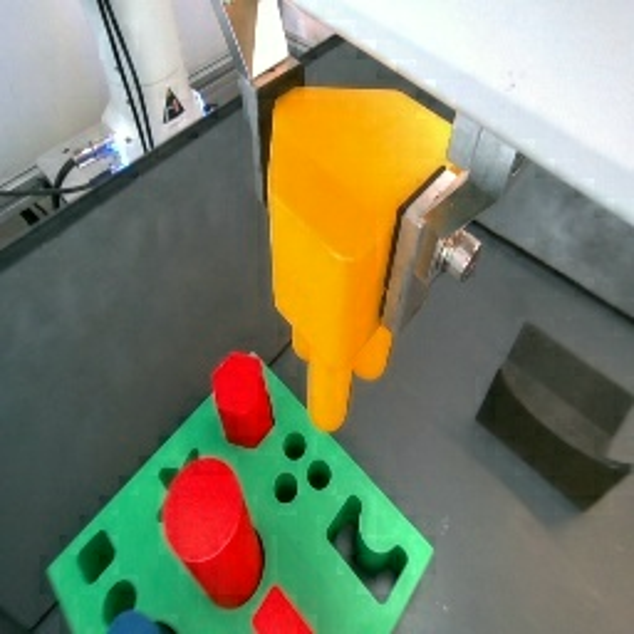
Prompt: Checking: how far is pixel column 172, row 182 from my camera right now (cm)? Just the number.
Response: 41.2

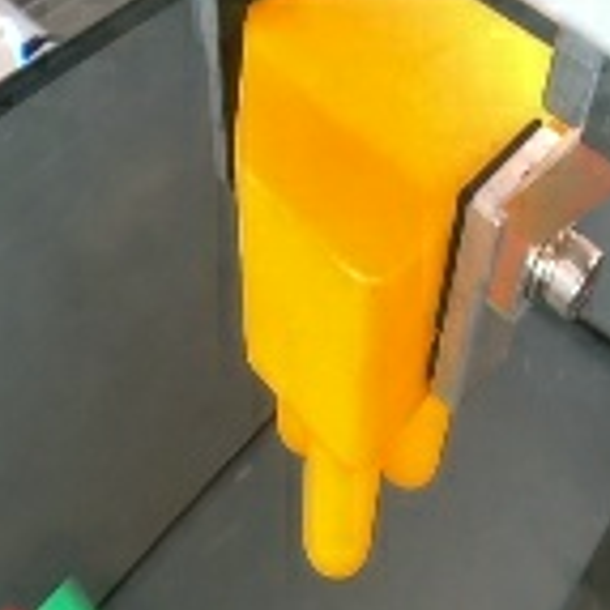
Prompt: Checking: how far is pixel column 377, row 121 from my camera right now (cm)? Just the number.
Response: 12.7

